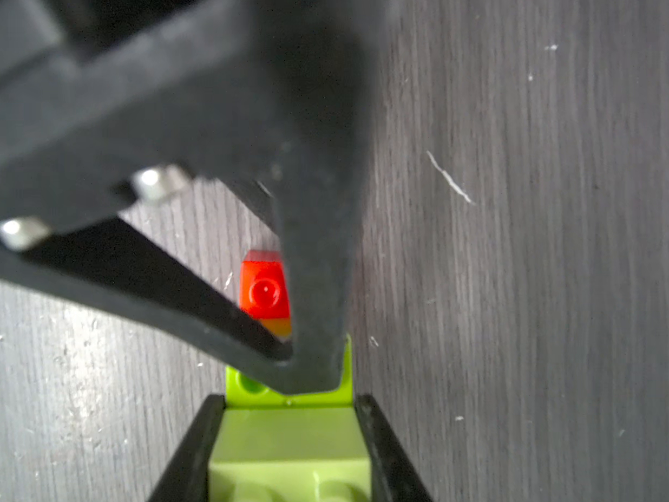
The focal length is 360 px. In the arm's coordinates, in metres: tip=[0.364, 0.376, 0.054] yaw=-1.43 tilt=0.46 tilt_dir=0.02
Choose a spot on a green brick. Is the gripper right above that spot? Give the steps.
Green brick: at (291, 469)
Where the gripper would land: (305, 412)
Gap right in the picture ≈ -0.005 m
Gap up in the picture ≈ 0.003 m
Picture right, in the arm's axes = (cos(yaw), sin(yaw)) = (cos(-1.43), sin(-1.43)) = (0.140, -0.990)
Picture up, in the arm's axes = (-sin(yaw), cos(yaw)) = (0.990, 0.140)
Move = gap right × picture right + gap up × picture up = -0.005 × (0.140, -0.990) + 0.003 × (0.990, 0.140) = (0.002, 0.005) m
New position = tip + move = (0.364, 0.376) + (0.002, 0.005) = (0.366, 0.381) m
Length of the move = √(0.002² + 0.005²) = 0.005 m
Lined up (within 0.02 m)? 0.005 < 0.02, so yes
